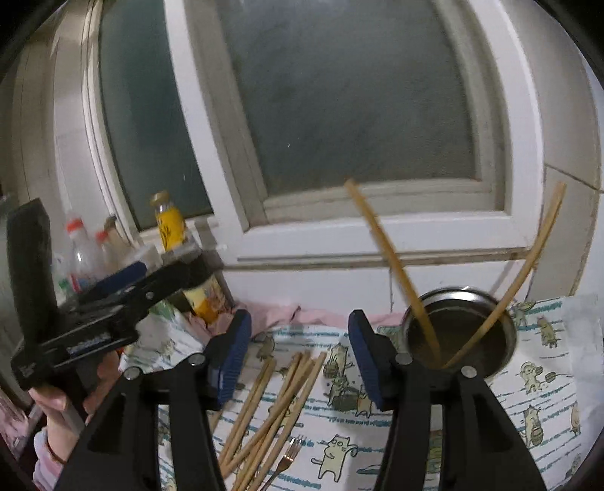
Question: Please report the distance between the lens and pixel (472, 315). (in cm)
Answer: Roughly 14.0 cm.

Question: Depth to pixel (216, 127), please. (in cm)
Answer: Roughly 24.4 cm.

Question: Of pixel (121, 280) and pixel (292, 95), which lies nearer to the camera?
Answer: Pixel (121, 280).

Question: Could you estimate how far pixel (293, 199) is from the camera, in cm?
Answer: Roughly 27.6 cm.

Question: What's the distance to pixel (337, 135) from the camera position, in cm?
Answer: Roughly 21.9 cm.

Question: does pixel (228, 79) exceed 10 cm in distance from the camera
Answer: Yes.

